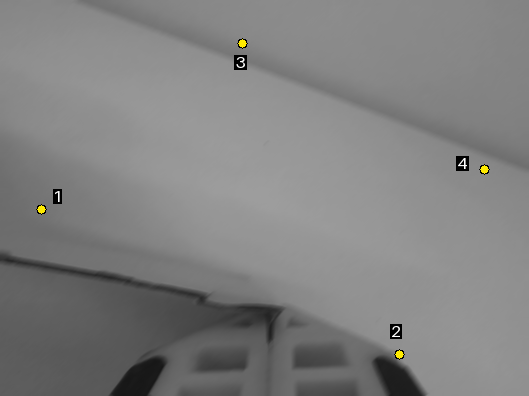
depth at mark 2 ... 0.214 m
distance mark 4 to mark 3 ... 0.384 m
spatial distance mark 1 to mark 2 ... 0.263 m
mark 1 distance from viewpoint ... 0.221 m
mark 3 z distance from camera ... 0.479 m
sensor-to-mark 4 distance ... 0.432 m
